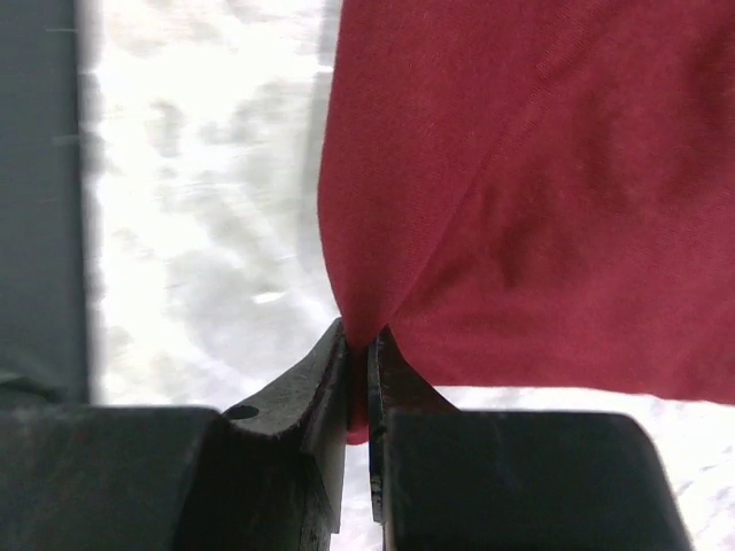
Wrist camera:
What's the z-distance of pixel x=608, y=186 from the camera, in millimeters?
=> 167 mm
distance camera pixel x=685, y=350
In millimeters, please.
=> 193 mm
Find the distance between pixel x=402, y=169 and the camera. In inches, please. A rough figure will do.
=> 6 in
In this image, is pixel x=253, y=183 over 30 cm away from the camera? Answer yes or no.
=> no
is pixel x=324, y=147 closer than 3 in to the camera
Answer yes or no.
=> no
